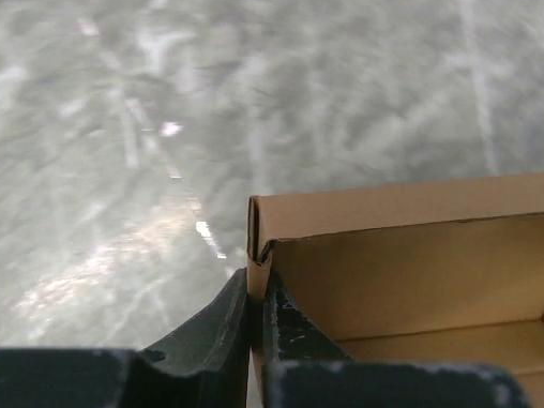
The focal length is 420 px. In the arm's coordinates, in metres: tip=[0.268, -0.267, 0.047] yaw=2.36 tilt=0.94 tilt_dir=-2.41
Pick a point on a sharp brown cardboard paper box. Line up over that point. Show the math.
Sharp brown cardboard paper box: pixel (484, 270)
Spot straight below the gripper: (260, 280)
Error right in the image ≈ 0.087 m
Error up in the image ≈ 0.005 m
Image right, in the arm's axes = (cos(yaw), sin(yaw)) = (cos(2.36), sin(2.36)) = (-0.710, 0.704)
Image up, in the arm's axes = (-sin(yaw), cos(yaw)) = (-0.704, -0.710)
Move = error right × image right + error up × image up = 0.087 × (-0.710, 0.704) + 0.005 × (-0.704, -0.710) = (-0.065, 0.058) m
Goal = tip + move = (0.268, -0.267) + (-0.065, 0.058) = (0.203, -0.209) m
Distance to move = √((-0.065)² + 0.058²) = 0.087 m
Lined up to begin with (within 0.02 m)? 0.087 ≥ 0.02, so no
